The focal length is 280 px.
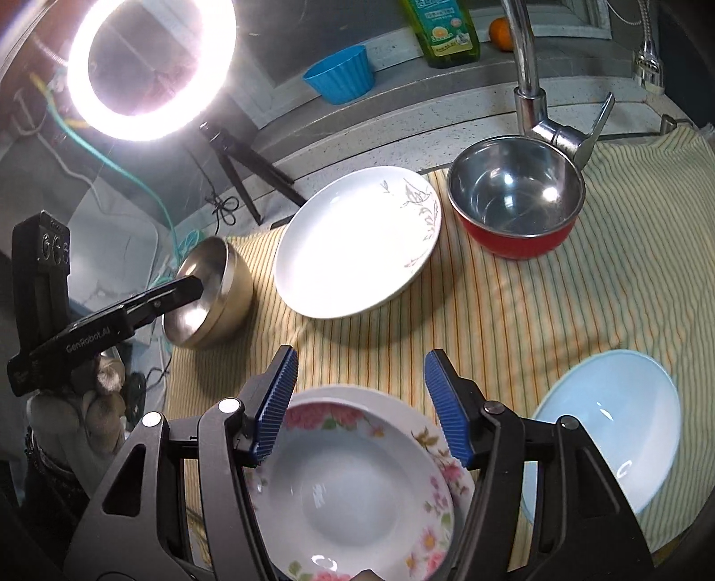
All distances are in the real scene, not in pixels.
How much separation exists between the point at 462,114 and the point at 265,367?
1.367ft

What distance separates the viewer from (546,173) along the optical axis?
0.17 meters

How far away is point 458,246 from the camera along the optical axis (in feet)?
0.73

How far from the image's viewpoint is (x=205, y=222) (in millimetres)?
559

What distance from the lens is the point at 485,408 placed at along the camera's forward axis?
7.0 centimetres

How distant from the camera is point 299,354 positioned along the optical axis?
0.821 ft

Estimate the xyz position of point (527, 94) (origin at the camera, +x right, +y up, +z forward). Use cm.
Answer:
(15.9, 17.7, 17.4)

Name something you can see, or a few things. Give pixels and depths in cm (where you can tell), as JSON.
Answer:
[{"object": "ring light", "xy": [151, 67]}, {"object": "faucet", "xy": [532, 89], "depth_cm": 16.6}, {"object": "striped cloth", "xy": [513, 322], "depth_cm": 17.6}, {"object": "light blue bowl", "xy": [611, 429]}, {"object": "floral deep plate", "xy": [354, 488], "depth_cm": 17.0}, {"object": "floral flat plate", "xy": [441, 442]}]

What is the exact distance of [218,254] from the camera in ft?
0.99

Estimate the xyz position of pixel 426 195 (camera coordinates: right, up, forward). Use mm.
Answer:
(64, 81, 238)

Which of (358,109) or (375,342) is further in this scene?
(358,109)

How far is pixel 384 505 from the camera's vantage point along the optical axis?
15.3cm

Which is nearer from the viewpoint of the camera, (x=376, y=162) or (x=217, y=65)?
(x=217, y=65)

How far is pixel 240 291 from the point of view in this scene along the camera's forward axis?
0.890ft

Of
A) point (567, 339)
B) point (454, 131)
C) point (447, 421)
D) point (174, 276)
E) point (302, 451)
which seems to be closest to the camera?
point (447, 421)

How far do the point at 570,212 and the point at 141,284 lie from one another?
2.487 feet

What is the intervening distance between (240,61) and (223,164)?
0.25 metres

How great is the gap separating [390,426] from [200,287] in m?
0.16
